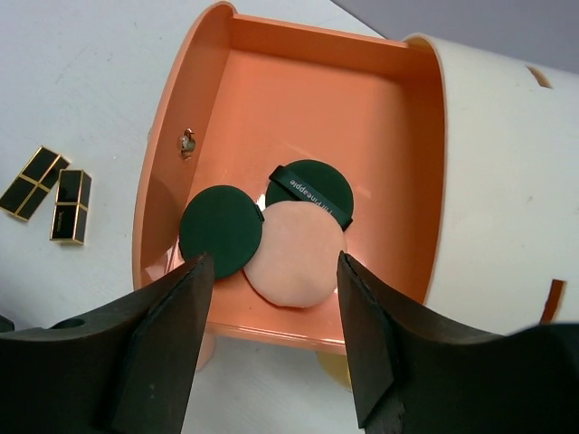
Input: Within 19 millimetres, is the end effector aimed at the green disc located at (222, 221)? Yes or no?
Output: no
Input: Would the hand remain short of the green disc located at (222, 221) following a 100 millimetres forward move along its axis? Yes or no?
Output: no
